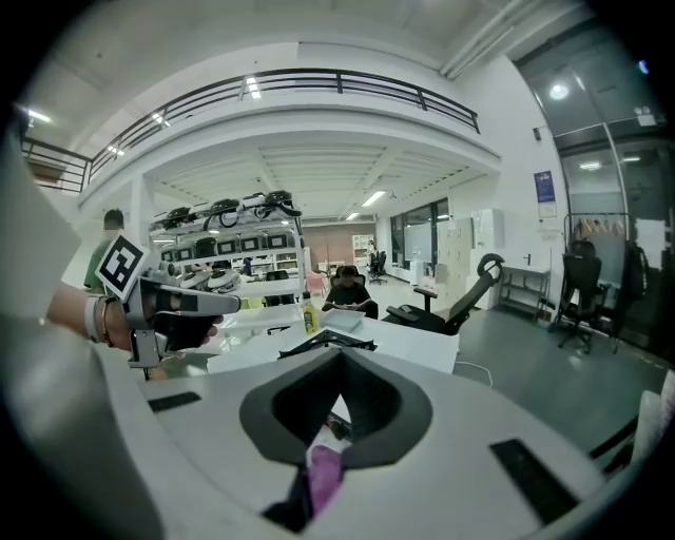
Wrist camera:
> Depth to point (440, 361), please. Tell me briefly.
From where the picture was taken, point (440, 361) is about 0.42 meters away.
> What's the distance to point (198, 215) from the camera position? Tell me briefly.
Point (198, 215) appears at a camera distance of 1.34 meters.
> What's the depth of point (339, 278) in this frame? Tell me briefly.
Point (339, 278) sits 2.28 meters from the camera.
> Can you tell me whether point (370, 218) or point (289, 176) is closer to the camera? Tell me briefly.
Depth-wise, of point (370, 218) and point (289, 176), the nearer is point (289, 176).
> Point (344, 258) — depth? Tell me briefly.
Point (344, 258) appears at a camera distance of 6.00 meters.
